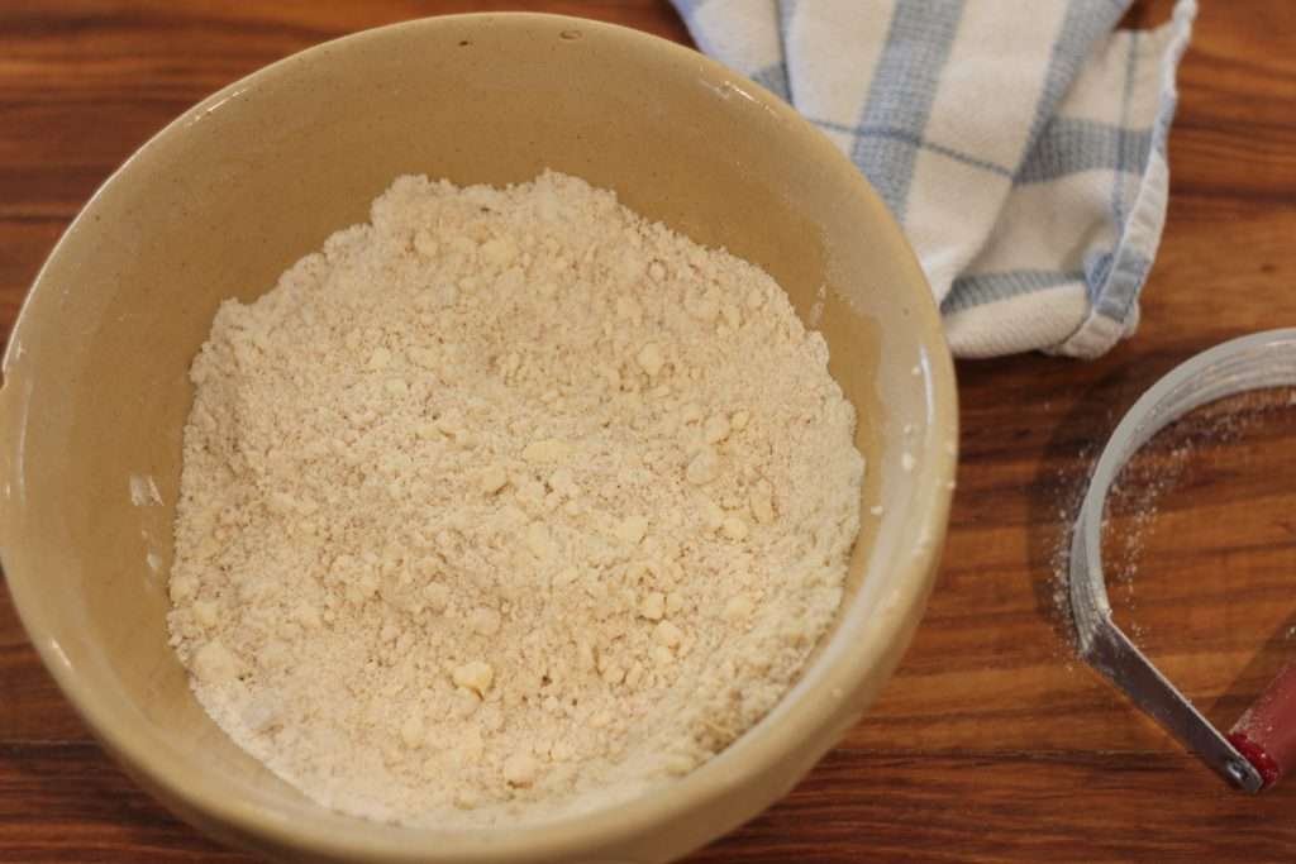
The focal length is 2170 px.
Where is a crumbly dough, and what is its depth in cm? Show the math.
Location: (506, 509)
Endpoints: (175, 634), (833, 385)
Apparent span = √((833 - 175)² + (634 - 385)²) = 704 px
Real span ≈ 18.0 cm
Depth = focal length · real span / apparent span = 2170 · 18.0 / 704 = 55.5 cm
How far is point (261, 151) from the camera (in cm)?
57.7
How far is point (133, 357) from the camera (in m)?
0.561
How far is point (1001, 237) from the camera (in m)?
0.644
